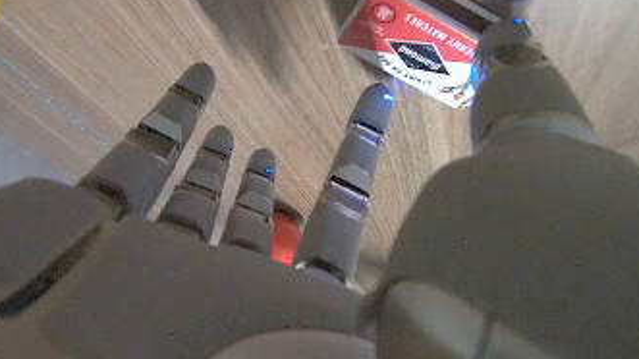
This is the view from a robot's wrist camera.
| closer to viewer point <462, 55> vs point <280, 55> | point <462, 55> |
| closer to viewer point <47, 53> vs point <572, 4> | point <572, 4> |
| closer to viewer point <419, 39> vs point <39, 97> | point <419, 39> |
| camera-to-point <199, 4> distance | 189 mm |
